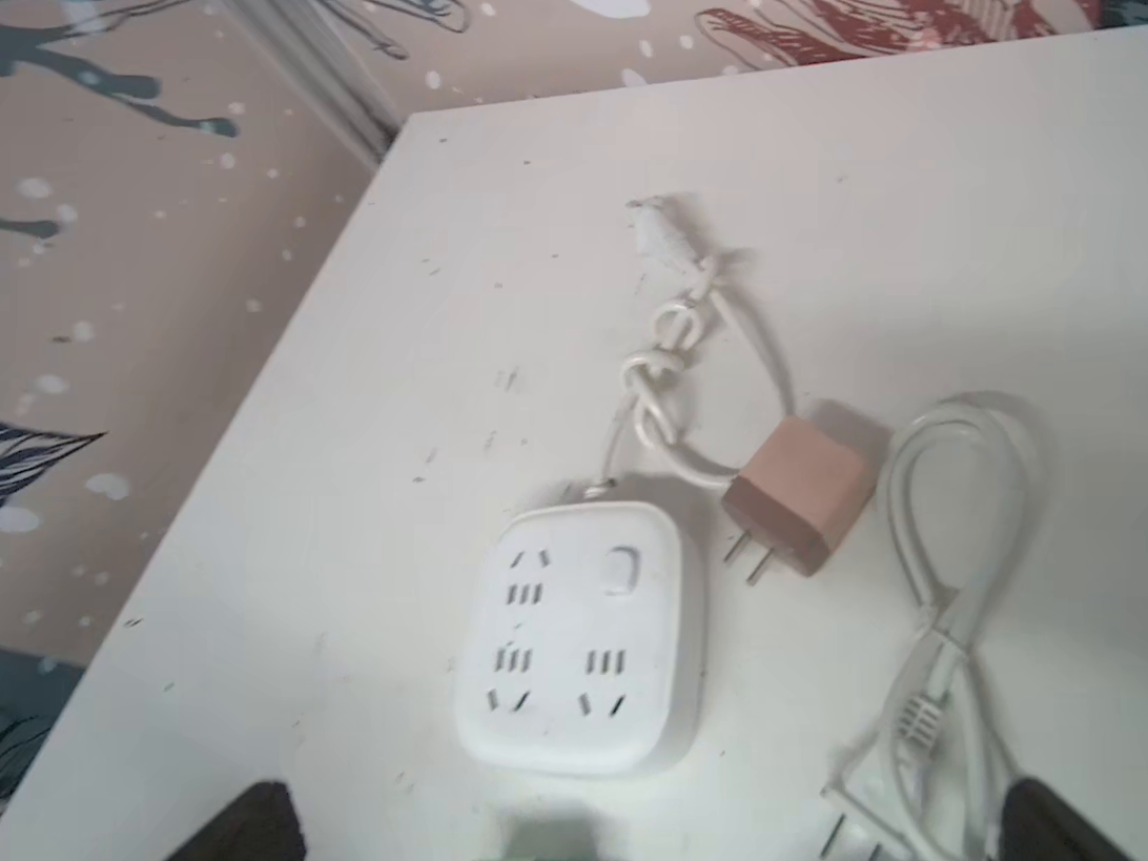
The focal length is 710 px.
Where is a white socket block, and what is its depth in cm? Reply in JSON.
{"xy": [582, 663], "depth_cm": 26.9}
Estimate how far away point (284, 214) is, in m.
0.597
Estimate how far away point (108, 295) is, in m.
0.498
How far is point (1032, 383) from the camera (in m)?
0.276
